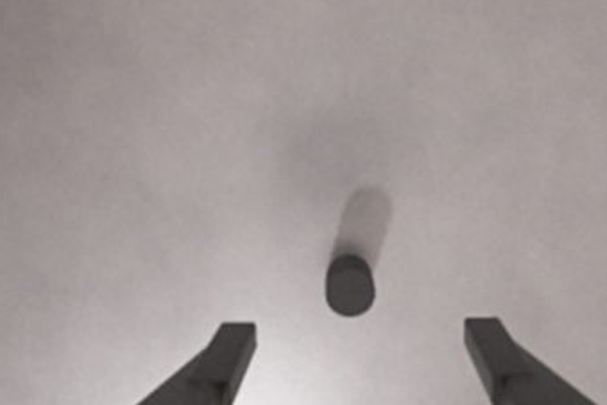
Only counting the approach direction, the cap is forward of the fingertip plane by 3.5 inches.
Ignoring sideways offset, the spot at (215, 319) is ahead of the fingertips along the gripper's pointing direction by 4.3 inches.
